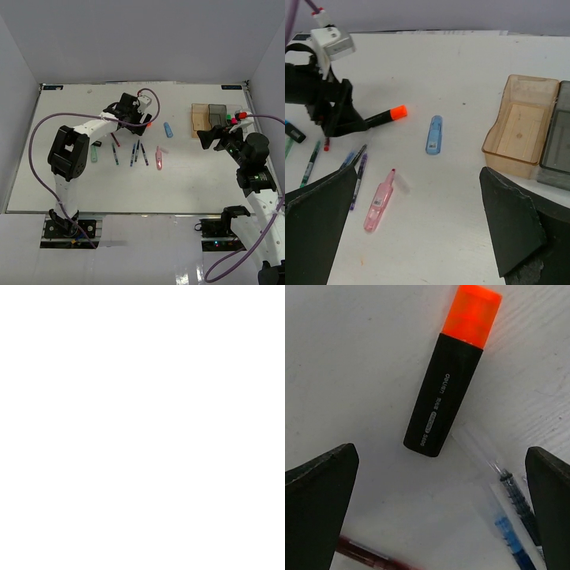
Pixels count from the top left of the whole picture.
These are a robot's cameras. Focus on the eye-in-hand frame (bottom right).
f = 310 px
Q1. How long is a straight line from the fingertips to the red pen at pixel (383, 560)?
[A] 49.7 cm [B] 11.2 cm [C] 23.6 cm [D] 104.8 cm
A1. [B] 11.2 cm

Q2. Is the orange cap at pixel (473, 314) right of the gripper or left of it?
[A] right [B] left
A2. [A] right

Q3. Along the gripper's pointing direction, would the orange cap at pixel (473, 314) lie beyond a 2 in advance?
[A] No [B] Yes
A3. [B] Yes

